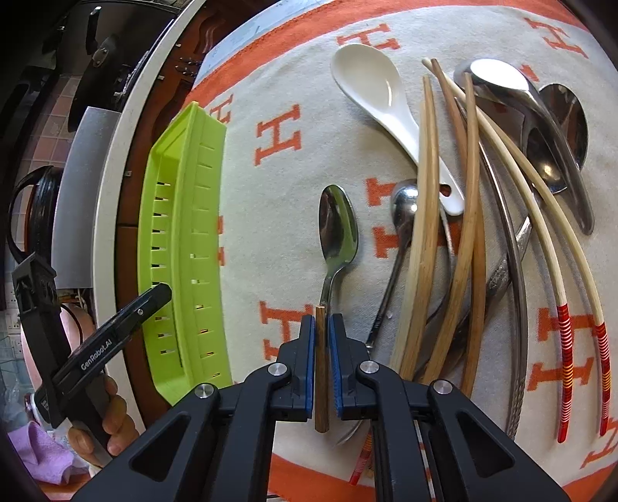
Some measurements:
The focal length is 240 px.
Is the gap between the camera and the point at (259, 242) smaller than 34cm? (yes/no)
yes
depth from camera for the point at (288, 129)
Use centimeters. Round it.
16cm
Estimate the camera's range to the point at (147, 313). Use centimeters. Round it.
16cm
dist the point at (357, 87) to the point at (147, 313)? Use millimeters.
232mm
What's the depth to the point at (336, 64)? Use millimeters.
103mm
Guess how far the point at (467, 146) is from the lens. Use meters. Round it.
0.08m
